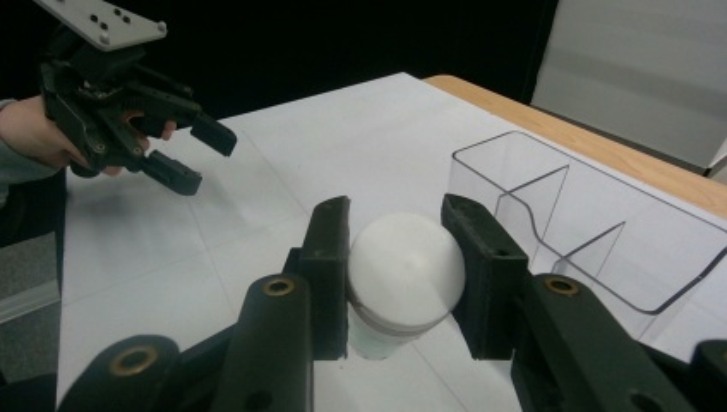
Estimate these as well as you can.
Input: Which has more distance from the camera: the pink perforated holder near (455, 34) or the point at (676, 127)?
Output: pink perforated holder not visible
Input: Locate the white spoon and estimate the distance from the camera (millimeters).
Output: not found
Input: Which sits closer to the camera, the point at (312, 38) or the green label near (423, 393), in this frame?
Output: no green label in this image
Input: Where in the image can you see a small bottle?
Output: (403, 275)
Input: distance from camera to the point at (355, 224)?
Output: 337 millimetres
